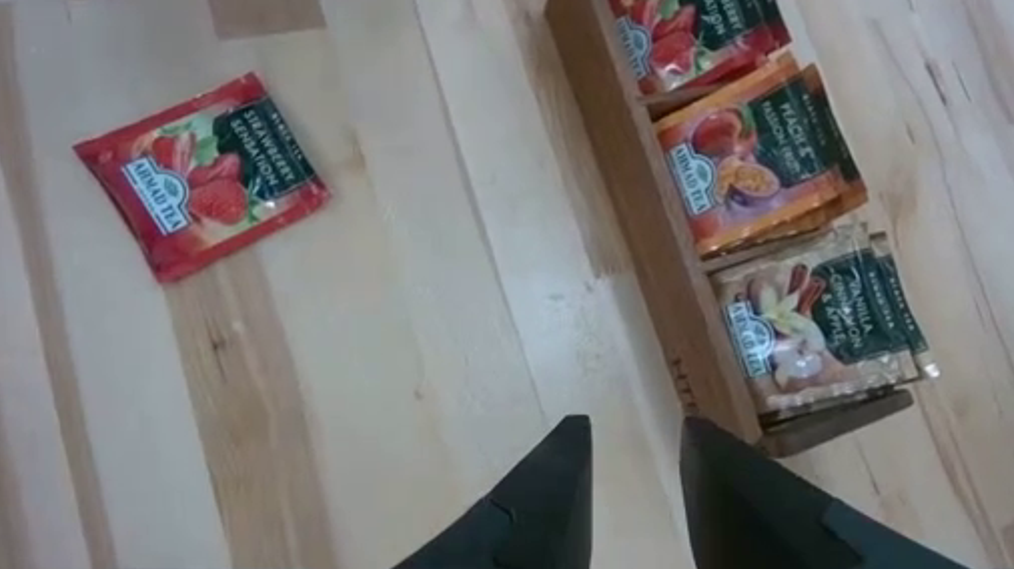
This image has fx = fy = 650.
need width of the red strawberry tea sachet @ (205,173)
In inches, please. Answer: Just about 2.8 inches.
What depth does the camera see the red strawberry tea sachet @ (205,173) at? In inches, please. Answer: Approximately 10.4 inches.
